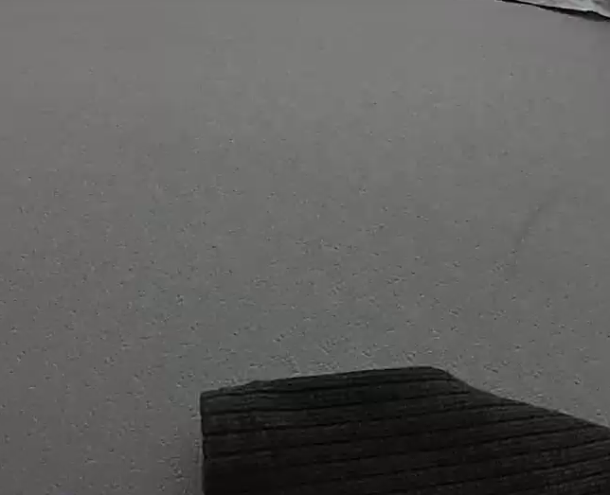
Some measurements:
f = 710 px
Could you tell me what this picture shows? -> A piece of dark ribbed fabric lies at the bottom of a plain grey surface, with a bit of something pale peeking in at the top right corner.
Which of the two, point 279,44 or the grey table at 336,151, is further from the camera? Reply in plain English. -> Point 279,44 is the more distant one.
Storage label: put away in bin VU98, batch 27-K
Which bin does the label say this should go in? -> Bin VU98
What's the distance to point 511,251 from the camera position? Reply in plain English. -> Its depth is about 24.2 cm.
Tell me whether point 328,130 is closer to the camera than point 421,428. Answer yes or no. -> No.
Does the camera see point 78,56 at a greater distance than point 404,199? Answer yes or no. -> Yes.
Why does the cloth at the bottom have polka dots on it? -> It has ribbed lines, not polka dots.
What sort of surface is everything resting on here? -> It's a grey, finely speckled flat surface.
